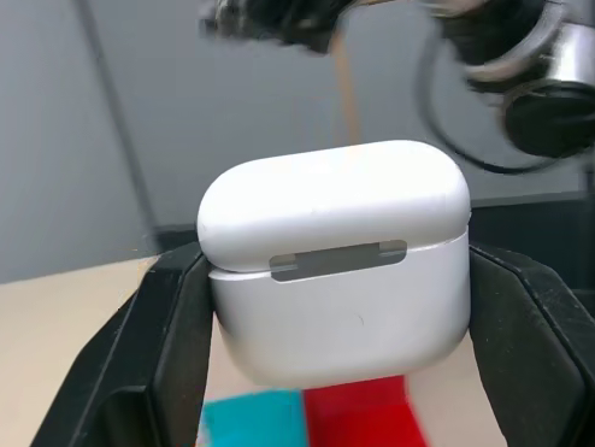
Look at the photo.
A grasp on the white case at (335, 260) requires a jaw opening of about 47 millimetres.
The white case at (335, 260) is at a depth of 84 millimetres.
